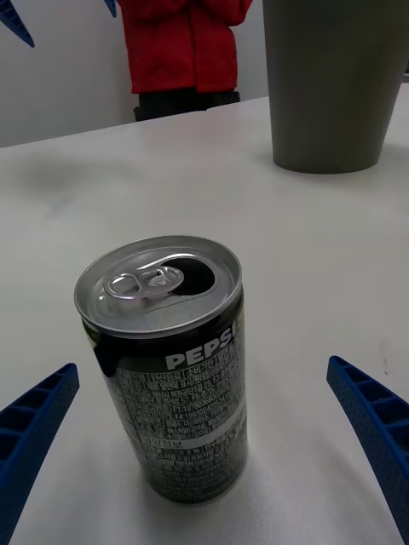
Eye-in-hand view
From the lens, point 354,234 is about 32 centimetres away.
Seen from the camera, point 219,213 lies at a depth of 39 centimetres.
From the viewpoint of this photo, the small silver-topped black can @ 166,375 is 9 centimetres away.
